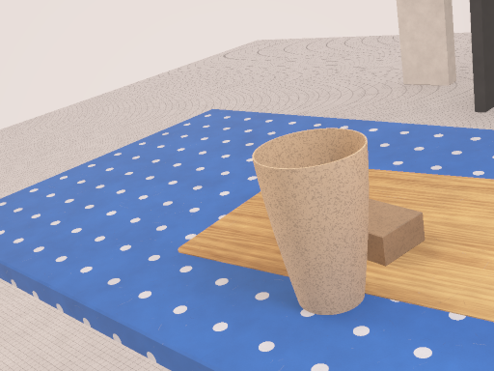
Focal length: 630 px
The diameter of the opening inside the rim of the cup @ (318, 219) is 8.4 cm.
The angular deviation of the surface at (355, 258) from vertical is 8 deg.
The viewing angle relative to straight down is 69 deg.
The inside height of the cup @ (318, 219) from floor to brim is 12.8 cm.
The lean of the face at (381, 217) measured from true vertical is 90 deg.
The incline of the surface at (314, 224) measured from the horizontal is 84 deg.
